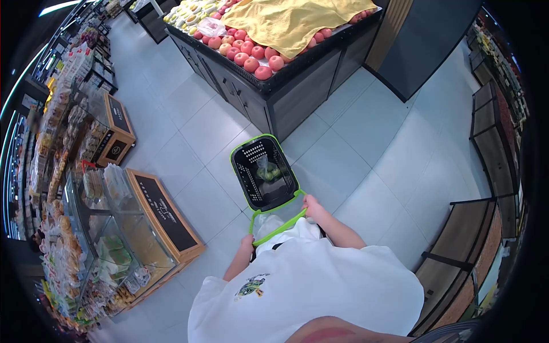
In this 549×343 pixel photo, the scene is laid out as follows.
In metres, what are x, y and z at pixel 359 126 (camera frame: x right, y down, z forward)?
(0.944, -0.353, 1.570)

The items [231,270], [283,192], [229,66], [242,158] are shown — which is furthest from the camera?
[283,192]

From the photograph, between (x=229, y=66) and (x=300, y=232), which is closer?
(x=300, y=232)

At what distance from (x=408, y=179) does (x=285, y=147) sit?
1352 millimetres

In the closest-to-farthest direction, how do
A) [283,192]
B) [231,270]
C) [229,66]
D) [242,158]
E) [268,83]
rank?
1. [231,270]
2. [268,83]
3. [229,66]
4. [242,158]
5. [283,192]

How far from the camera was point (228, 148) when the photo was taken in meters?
1.715

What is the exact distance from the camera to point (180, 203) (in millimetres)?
1628

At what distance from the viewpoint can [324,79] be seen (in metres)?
1.218

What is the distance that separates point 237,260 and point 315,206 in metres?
0.363

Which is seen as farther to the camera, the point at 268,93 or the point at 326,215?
the point at 268,93

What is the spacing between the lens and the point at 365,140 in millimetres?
1549

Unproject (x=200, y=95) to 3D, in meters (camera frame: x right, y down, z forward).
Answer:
(-0.769, -0.766, 1.864)

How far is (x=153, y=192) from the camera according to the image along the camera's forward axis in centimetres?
219.4

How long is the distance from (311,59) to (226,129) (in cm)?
114.4

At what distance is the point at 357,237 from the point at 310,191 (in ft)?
3.906

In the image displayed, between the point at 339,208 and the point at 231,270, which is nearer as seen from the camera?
the point at 231,270

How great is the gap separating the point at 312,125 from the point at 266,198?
0.839 meters

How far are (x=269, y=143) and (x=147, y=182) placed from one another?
6.239 feet

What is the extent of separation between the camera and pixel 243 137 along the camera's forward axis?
5.607 feet

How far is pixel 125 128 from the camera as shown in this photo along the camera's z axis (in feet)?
5.731

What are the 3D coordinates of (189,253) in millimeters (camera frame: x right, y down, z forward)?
(-608, 736, 1168)

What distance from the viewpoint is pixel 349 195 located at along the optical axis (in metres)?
1.555

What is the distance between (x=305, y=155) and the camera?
5.524ft
